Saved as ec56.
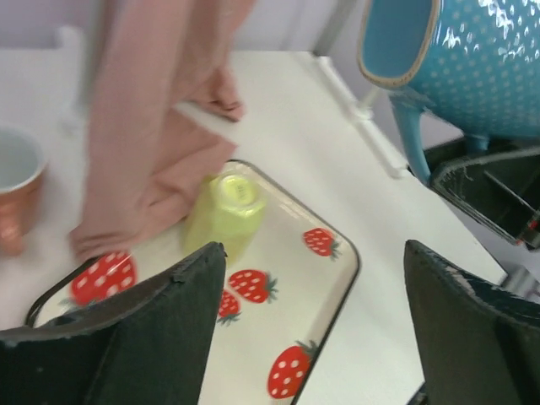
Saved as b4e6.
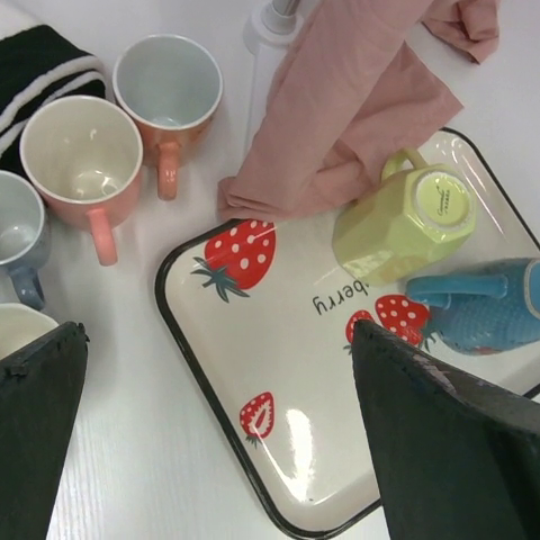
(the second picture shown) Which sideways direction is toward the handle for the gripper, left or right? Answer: left
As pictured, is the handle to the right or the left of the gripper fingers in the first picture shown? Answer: left
